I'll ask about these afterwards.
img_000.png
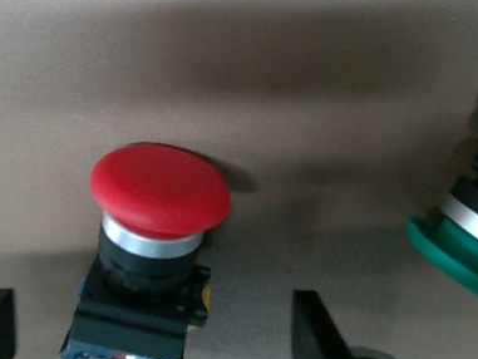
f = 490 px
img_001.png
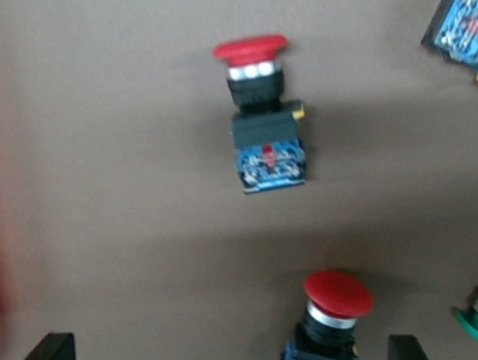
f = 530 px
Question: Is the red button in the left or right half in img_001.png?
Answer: right

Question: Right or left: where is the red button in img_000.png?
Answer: left

